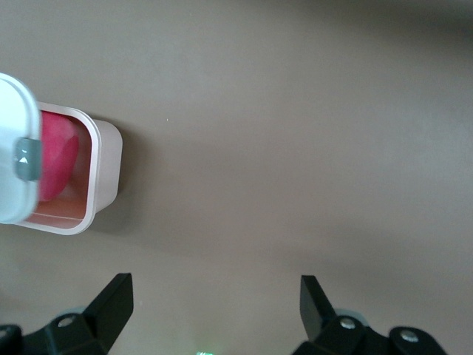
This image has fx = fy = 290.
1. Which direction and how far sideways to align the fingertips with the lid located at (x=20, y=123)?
left 0.305 meters
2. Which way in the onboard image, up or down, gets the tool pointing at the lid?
up
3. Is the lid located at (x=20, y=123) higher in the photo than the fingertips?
yes
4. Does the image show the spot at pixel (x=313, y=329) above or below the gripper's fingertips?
below
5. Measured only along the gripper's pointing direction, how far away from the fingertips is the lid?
0.267 meters
